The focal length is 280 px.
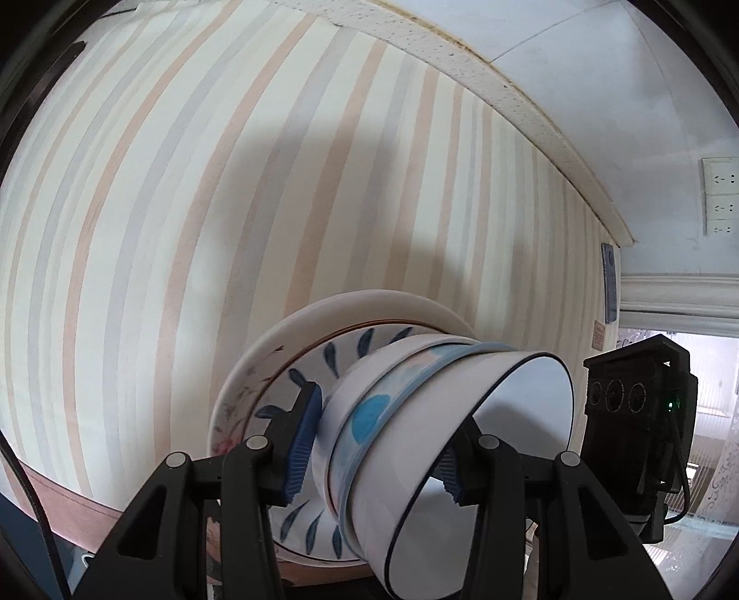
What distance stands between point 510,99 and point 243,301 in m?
0.342

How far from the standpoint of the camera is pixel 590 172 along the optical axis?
295mm

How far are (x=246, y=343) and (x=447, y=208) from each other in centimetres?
18.4

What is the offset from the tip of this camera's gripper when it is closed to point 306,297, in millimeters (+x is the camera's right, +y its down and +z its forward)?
(-40, -45, 42)

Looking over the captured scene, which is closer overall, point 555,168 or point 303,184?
point 303,184

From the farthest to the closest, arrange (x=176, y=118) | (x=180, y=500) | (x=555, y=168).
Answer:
(x=555, y=168) > (x=176, y=118) > (x=180, y=500)

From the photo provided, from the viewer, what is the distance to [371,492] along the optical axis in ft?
0.232

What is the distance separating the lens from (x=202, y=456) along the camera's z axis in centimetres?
14.4

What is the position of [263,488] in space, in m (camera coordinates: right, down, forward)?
(-0.029, 0.047, 0.061)

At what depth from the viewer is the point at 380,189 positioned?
0.191 metres

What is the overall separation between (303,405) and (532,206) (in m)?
0.320

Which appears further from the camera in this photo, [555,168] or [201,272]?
[555,168]

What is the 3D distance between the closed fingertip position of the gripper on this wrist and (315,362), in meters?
0.031

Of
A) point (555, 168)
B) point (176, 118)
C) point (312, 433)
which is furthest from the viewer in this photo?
point (555, 168)

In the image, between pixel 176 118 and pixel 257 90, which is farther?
pixel 257 90

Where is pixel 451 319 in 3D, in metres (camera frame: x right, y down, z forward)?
(0.051, 0.004, 0.174)

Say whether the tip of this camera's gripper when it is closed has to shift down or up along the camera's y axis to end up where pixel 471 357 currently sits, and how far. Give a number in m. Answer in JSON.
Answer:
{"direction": "up", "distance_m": 0.020}

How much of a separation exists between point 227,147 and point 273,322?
0.395ft

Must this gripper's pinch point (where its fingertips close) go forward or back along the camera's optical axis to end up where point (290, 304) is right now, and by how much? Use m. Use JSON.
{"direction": "forward", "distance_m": 0.038}

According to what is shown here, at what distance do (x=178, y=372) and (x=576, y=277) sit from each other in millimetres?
465

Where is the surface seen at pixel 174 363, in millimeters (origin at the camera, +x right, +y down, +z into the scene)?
(-117, 30, 137)

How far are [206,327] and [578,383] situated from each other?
0.487 metres

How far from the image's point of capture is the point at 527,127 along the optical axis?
0.258 meters

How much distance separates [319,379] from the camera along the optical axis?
0.143m

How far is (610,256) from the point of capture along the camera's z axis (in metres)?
0.399

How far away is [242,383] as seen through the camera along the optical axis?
12.8 cm

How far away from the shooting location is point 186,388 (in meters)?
0.141
